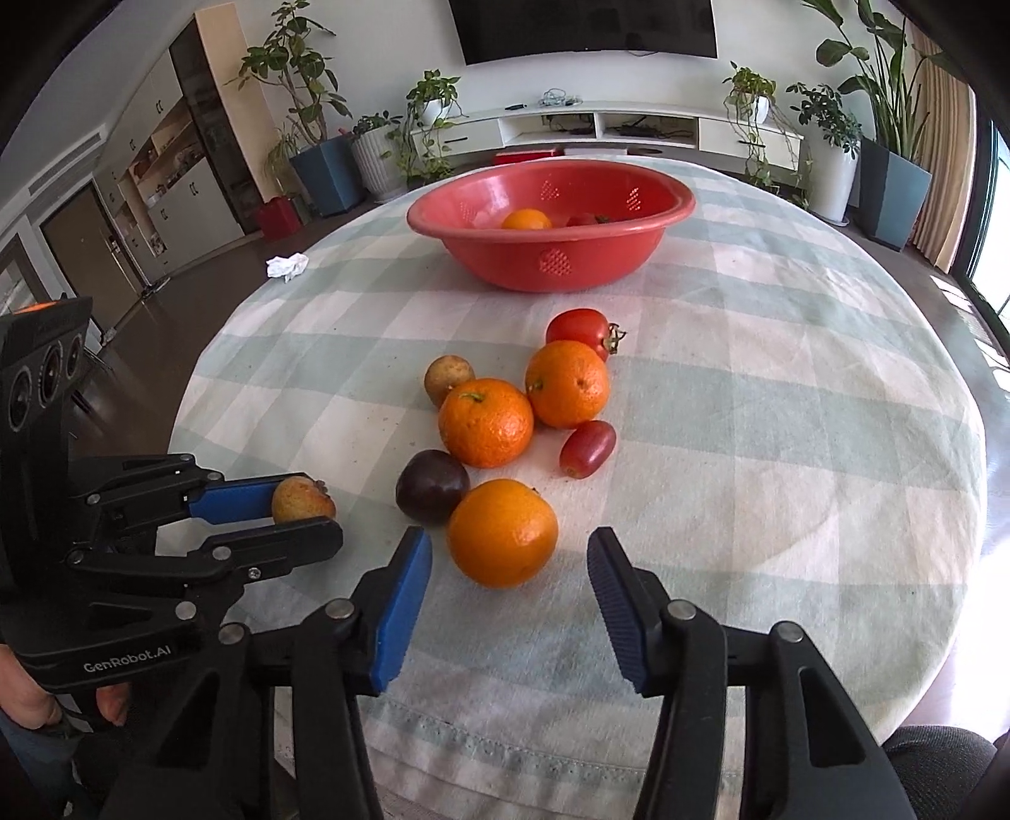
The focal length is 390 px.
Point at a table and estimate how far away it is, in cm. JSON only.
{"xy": [789, 392], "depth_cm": 15.9}
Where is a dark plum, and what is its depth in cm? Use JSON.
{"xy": [433, 486], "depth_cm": 14.4}
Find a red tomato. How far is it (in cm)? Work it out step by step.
Location: (579, 331)
Endpoints: (551, 320), (616, 340)
Size in the image = √((616 - 551)² + (340 - 320)²) = 68 px
Actual size ≈ 3.3 cm
Depth = focal length · actual size / size in the image = 390 · 3.3 / 68 = 18.9 cm
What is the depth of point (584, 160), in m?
0.268
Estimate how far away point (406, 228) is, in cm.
35.9
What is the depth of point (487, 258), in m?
0.200
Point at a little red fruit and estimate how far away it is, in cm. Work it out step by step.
Location: (588, 447)
Endpoints: (563, 472), (611, 425)
Size in the image = √((611 - 563)² + (472 - 425)²) = 67 px
Actual size ≈ 2.7 cm
Depth = focal length · actual size / size in the image = 390 · 2.7 / 67 = 15.7 cm
